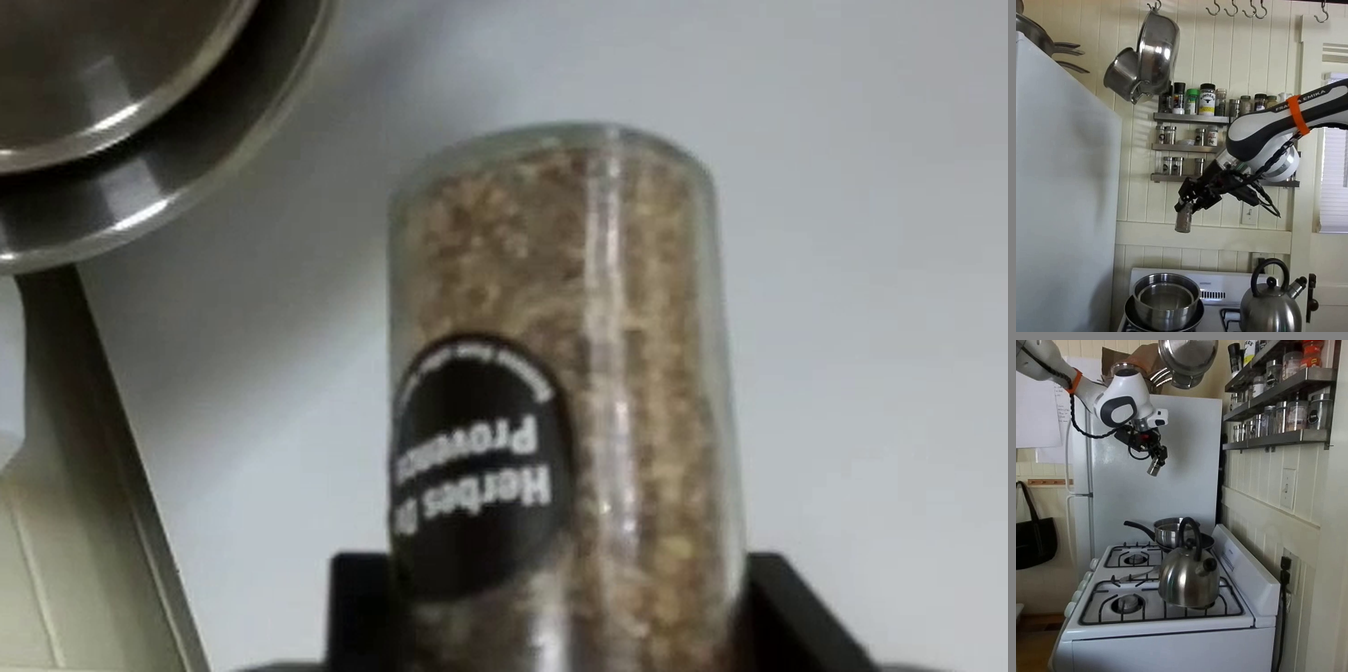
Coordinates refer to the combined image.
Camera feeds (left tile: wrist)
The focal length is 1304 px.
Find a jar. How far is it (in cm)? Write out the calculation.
Position in the image: (584, 383)
Opposite edges: (389, 537), (742, 507)
Span in the image = √((742 - 389)² + (537 - 507)²) = 354 px
Physical span ≈ 4.1 cm
Depth = focal length · physical span / span in the image = 1304 · 4.1 / 354 = 15.1 cm
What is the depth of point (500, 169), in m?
0.156
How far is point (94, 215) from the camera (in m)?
0.460
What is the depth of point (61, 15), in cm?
45.2
